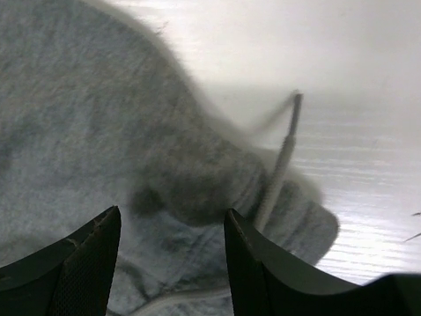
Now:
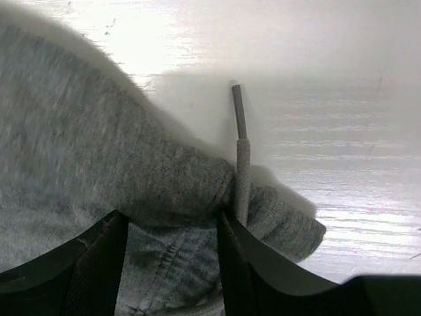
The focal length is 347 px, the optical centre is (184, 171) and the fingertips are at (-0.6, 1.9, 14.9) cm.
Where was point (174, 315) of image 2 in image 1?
[199, 294]
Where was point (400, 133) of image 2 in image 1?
[398, 130]
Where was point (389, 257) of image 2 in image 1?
[386, 239]
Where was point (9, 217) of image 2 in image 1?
[56, 190]
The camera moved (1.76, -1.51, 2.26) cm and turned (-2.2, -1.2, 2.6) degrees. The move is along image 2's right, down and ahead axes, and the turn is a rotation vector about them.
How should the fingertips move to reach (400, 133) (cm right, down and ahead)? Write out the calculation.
In image 1: (398, 130)
Lens distortion: small
Corrected for the turn = (398, 130) rotated by (2.2, 1.2, -2.6) degrees = (407, 106)
Parallax in y = 106 − 133 = -27 px
Pixels from centre = 106 − 171 = -65 px
Depth = (focal length × move down − pixels from centre × move ahead) / parallax = (347 × (-1.51) − (-65) × 2.26) / (-27) = (-523.97 − (-146.9)) / (-27) = -377.07 / (-27) = 14.0 cm
Right of the camera = (x − centre x) × depth / focal length = (400 − 184) × 14.0 / 347 = 8.7 cm
Down from the camera = (y − centre y) × depth / focal length = (133 − 171) × 14.0 / 347 = -1.5 cm
From the fingertips = (right, down, depth) − fingertips = (8.7, -1.5, 14.0) − (-0.6, 1.9, 14.9) = (9.3, -3.4, -0.9) cm
Is that point where the fingertips would close? no
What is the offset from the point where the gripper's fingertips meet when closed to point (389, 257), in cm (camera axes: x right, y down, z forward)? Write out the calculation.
In image 1: (386, 239)
Lens distortion: small
Corrected for the turn = (386, 239) rotated by (2.2, 1.2, -2.6) degrees = (397, 217)
Parallax in y = 217 − 257 = -40 px
Pixels from centre = 217 − 171 = 46 px
Depth = (focal length × move down − pixels from centre × move ahead) / parallax = (347 × (-1.51) − 46 × 2.26) / (-40) = (-523.97 − 103.96) / (-40) = -627.93 / (-40) = 15.7 cm
Right of the camera = (x − centre x) × depth / focal length = (389 − 184) × 15.7 / 347 = 9.3 cm
Down from the camera = (y − centre y) × depth / focal length = (257 − 171) × 15.7 / 347 = 3.9 cm
From the fingertips = (right, down, depth) − fingertips = (9.3, 3.9, 15.7) − (-0.6, 1.9, 14.9) = (9.9, 2.0, 0.8) cm
Is that point where the fingertips would close? no
